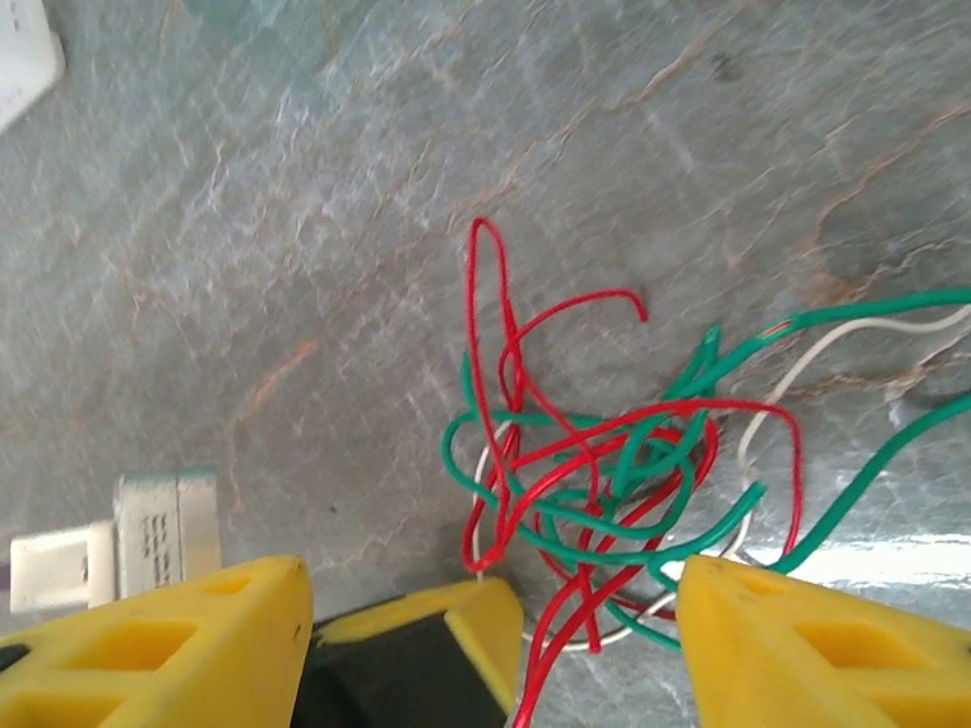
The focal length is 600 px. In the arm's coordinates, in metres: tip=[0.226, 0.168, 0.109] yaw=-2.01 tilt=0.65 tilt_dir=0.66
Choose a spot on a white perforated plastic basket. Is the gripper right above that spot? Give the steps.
White perforated plastic basket: pixel (32, 59)
Spot straight below the gripper: (668, 441)
Gap right in the picture ≈ -0.317 m
Gap up in the picture ≈ 0.147 m
Picture right, in the arm's axes = (cos(yaw), sin(yaw)) = (cos(-2.01), sin(-2.01)) = (-0.425, -0.905)
Picture up, in the arm's axes = (-sin(yaw), cos(yaw)) = (0.905, -0.425)
Move = gap right × picture right + gap up × picture up = -0.317 × (-0.425, -0.905) + 0.147 × (0.905, -0.425) = (0.268, 0.224) m
Target = tip + move = (0.226, 0.168) + (0.268, 0.224) = (0.494, 0.392) m
Distance to move = √(0.268² + 0.224²) = 0.349 m
Lined up (within 0.02 m)? 0.349 ≥ 0.02, so no
